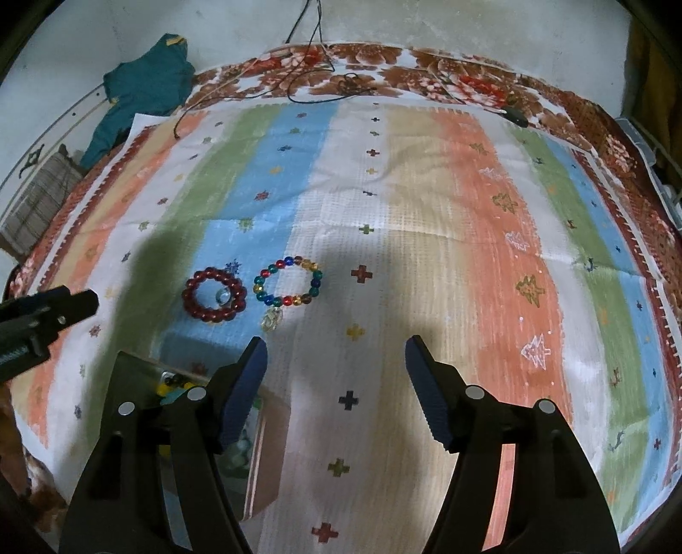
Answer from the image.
straight-line distance the metal tin at (132,375) to point (170,295) (centimetres) ... 11
point (317,151) range from camera (centimetres) ... 37
the metal tin at (132,375) depth value (centimetres) ... 16
point (497,97)-point (476,205) closer to camera ... point (476,205)
lens-to-point (170,295) distance (centimetres) ... 25
point (241,383) distance from lens (centimetres) ... 8
point (218,105) camera range (centimetres) ... 52
camera-to-point (199,159) distance (centimetres) ... 39
